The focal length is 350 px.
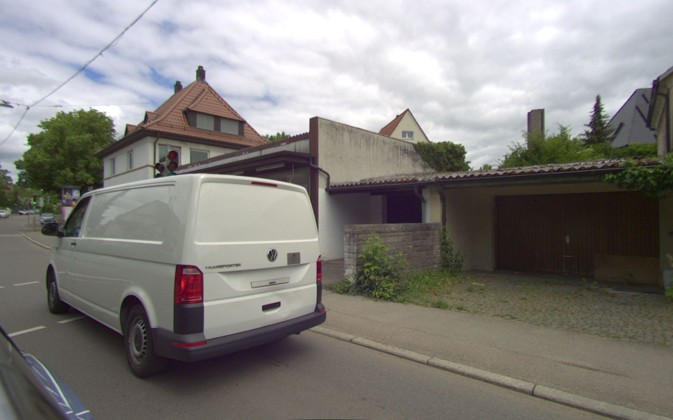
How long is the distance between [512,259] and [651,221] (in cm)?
305

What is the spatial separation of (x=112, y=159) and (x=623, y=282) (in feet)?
103

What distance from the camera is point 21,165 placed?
34.6 m

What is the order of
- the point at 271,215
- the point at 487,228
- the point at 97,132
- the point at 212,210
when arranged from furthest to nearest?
the point at 97,132
the point at 487,228
the point at 212,210
the point at 271,215

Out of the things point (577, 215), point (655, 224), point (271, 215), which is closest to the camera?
point (271, 215)

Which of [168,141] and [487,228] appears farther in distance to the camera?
[168,141]

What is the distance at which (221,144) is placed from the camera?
2505 centimetres

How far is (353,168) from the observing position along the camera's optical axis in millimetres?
12166

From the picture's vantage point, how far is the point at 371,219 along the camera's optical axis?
3.50 meters

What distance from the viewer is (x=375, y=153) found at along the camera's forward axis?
13.1 m

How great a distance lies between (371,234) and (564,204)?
779 cm

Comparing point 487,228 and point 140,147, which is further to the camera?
point 140,147

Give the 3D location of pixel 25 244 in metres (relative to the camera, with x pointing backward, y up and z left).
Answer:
(-24.96, -2.51, 21.86)

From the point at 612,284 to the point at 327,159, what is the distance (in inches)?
318

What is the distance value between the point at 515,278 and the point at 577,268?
1.49 metres

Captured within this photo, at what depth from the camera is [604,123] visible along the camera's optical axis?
25.1m

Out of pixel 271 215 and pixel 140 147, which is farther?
pixel 140 147

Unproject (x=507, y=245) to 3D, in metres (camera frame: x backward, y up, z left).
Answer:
(-9.83, -1.01, -4.96)

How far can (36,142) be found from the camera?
114 feet

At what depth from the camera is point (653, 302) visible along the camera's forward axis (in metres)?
6.82

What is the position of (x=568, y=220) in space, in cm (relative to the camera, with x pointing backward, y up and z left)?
(-886, -29, -599)

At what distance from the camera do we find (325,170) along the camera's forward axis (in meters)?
11.2

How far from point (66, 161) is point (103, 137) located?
4403 millimetres
